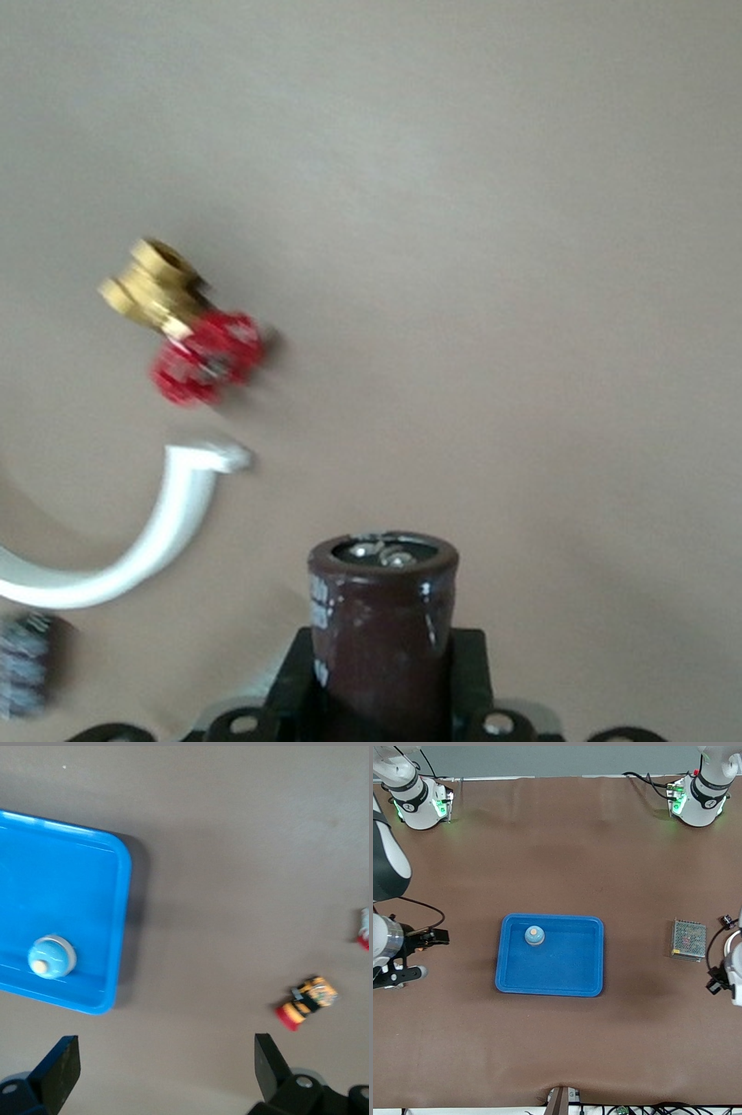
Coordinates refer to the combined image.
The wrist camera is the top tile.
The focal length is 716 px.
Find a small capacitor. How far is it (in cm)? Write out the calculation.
Location: (24, 663)
Edges: (12, 718), (33, 611)
Apparent span = √((33 − 12)² + (718 − 611)²) = 109 px
Real span ≈ 5.4 cm
Depth = focal length × real span / apparent span = 716 × 5.4 / 109 = 35.5 cm
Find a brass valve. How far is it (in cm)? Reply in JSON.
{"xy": [186, 321], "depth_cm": 31.8}
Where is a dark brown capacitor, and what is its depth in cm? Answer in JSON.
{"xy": [386, 619], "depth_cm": 13.2}
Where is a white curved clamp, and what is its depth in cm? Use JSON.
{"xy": [41, 584], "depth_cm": 36.0}
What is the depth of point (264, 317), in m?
0.338
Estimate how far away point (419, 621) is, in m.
0.134
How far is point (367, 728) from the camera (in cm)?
13.5
